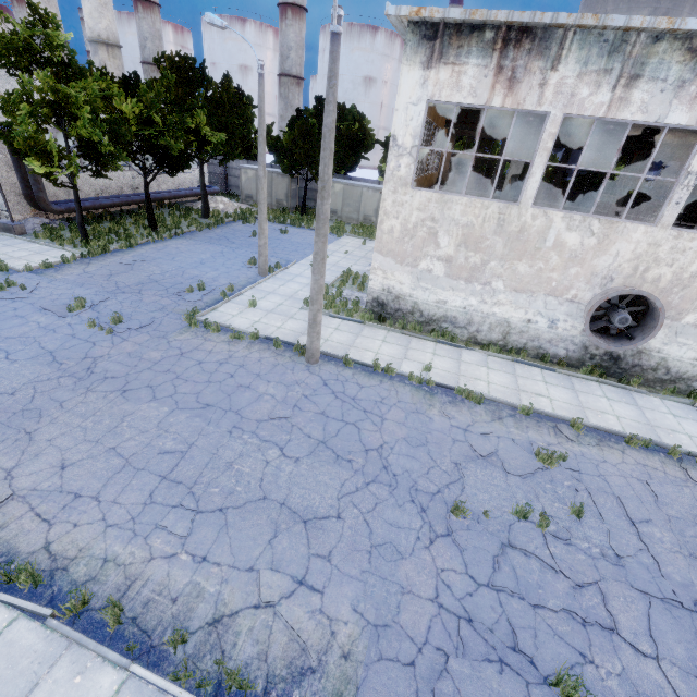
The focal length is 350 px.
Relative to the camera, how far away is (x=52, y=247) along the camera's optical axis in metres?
18.5

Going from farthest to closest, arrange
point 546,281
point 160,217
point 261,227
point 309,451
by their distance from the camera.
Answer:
point 160,217
point 261,227
point 546,281
point 309,451

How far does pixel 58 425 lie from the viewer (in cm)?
830

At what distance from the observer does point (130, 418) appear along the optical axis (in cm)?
874

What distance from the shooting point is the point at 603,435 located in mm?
10312

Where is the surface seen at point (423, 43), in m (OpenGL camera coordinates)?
(2.27, 9.29, -10.60)

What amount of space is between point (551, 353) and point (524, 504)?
7752 mm

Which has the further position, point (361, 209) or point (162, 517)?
point (361, 209)

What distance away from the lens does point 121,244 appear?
19.4 metres

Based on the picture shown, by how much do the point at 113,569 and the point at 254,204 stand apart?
113ft

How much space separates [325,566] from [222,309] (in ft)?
36.2

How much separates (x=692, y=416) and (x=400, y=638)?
12.6 metres

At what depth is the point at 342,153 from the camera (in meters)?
30.8

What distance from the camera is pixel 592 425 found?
10.5 metres

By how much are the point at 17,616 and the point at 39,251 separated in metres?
19.0

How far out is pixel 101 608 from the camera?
5137 millimetres

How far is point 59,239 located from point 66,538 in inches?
757

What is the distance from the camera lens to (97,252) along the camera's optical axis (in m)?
18.2

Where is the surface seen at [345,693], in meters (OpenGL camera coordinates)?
(-0.04, -4.78, -4.84)

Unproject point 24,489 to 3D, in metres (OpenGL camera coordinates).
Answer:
(-6.36, -2.77, -6.84)

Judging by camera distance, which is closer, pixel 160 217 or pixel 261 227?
pixel 261 227

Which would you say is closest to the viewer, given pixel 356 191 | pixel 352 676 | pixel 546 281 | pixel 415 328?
pixel 352 676

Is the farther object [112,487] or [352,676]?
[112,487]
